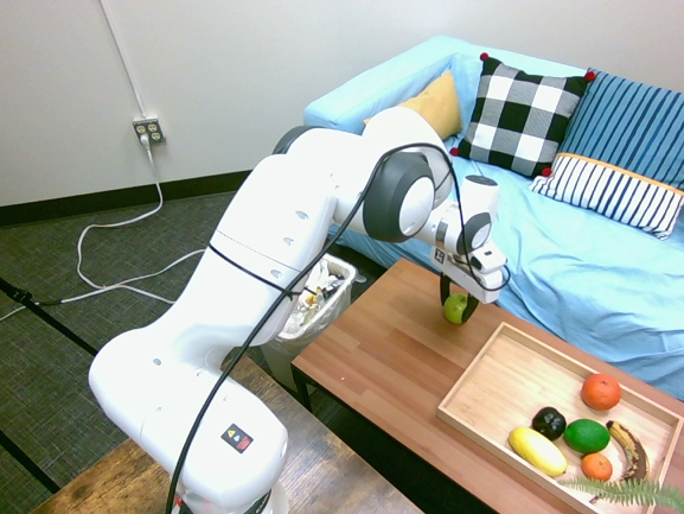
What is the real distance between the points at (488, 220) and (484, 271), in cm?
11.3
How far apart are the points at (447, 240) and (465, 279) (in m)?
0.183
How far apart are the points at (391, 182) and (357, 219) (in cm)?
6.1
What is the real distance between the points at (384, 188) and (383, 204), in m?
0.018
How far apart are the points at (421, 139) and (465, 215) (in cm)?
30.9
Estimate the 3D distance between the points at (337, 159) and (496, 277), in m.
0.560
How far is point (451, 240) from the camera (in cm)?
88.3
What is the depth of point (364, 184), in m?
0.514
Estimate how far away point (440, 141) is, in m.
0.633
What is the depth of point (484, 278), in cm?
97.5
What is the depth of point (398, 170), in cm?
50.6
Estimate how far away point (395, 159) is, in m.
0.516
